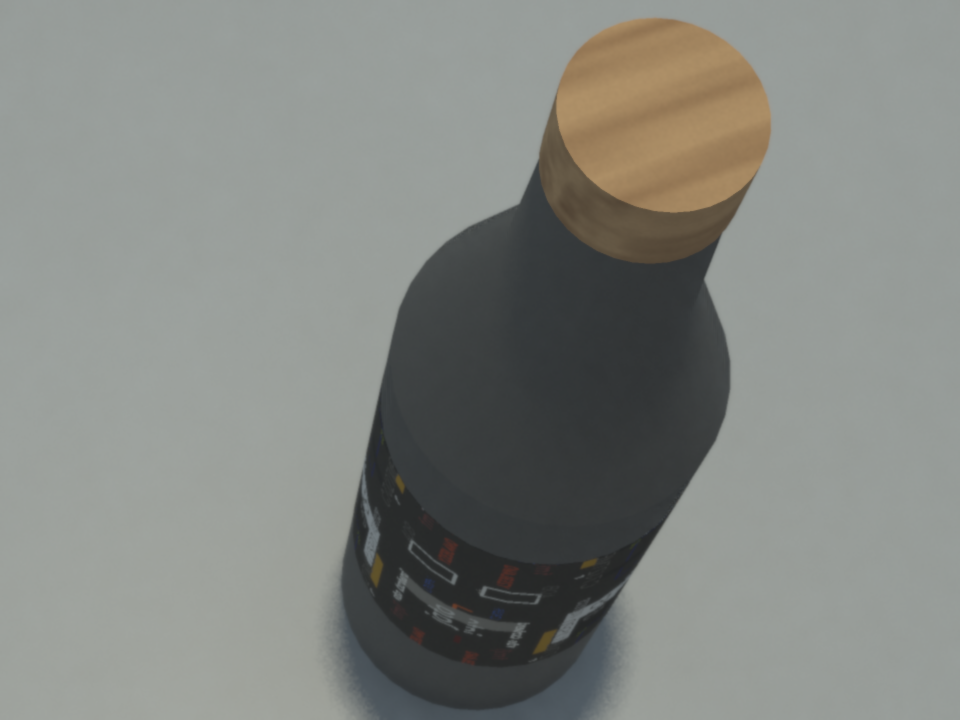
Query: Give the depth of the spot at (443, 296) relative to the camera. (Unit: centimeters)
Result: 38.3 centimetres
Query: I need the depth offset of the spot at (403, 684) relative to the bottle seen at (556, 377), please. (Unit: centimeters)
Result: 15.1 centimetres
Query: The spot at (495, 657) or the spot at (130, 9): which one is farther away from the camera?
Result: the spot at (130, 9)
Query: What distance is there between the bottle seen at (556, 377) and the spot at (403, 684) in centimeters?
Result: 16.9 centimetres
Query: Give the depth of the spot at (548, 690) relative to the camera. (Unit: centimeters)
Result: 52.2 centimetres
